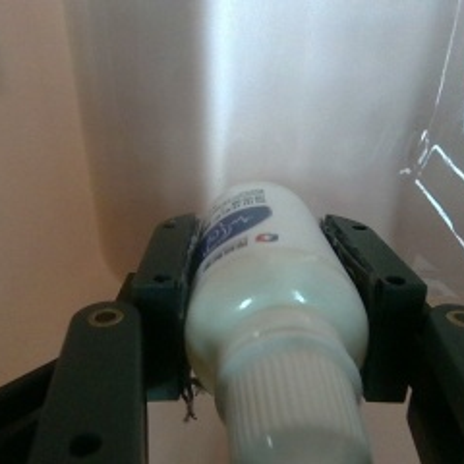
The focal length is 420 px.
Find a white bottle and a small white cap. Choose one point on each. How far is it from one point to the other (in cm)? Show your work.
White bottle: pixel (277, 316), depth: about 6.7 cm
Small white cap: pixel (289, 391), depth: about 5.7 cm
Difference in the image plane: about 0.8 cm
Depth difference = 6.7 - 5.7 = 1.0 cm
Distance = sqrt(difference in the image plane^2 + depth difference^2) = sqrt(0.8^2 + 1.0^2) = 1.3 cm
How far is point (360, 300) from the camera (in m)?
0.075
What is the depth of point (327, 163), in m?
0.123
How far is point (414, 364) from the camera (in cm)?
7.5
